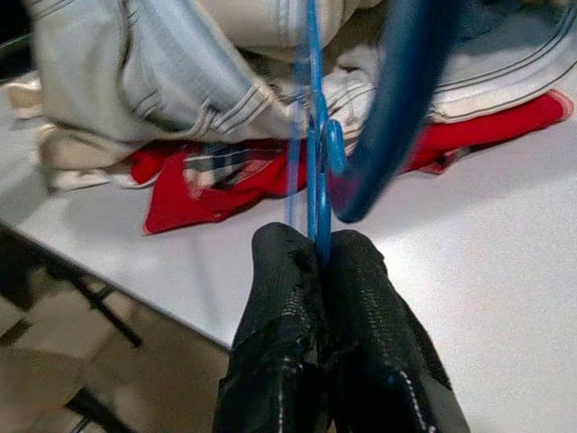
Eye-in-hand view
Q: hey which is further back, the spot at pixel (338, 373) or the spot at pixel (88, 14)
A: The spot at pixel (88, 14).
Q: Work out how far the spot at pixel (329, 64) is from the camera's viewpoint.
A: 28.8cm.
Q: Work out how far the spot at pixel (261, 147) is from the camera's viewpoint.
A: 25.9cm.
